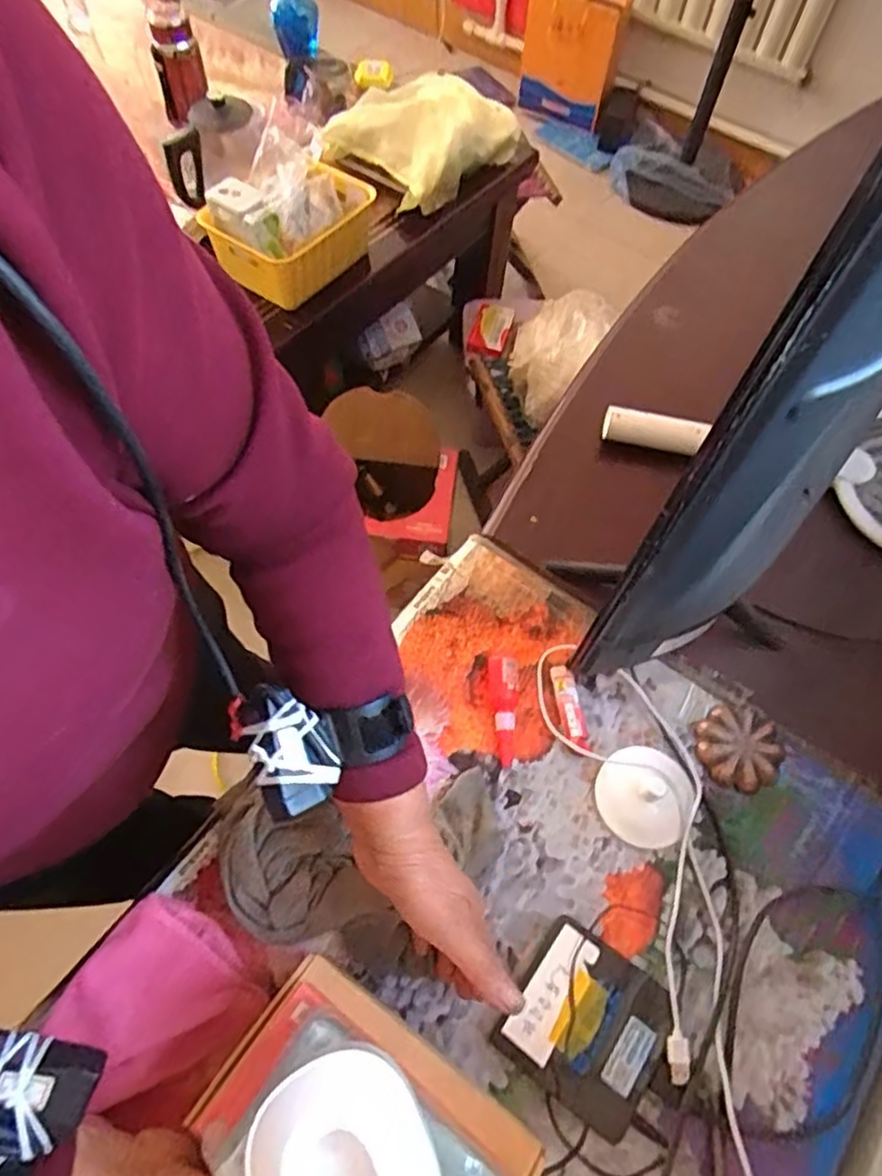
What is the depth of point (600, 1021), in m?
0.469
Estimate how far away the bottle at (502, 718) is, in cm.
59.4
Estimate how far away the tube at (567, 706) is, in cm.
59.9
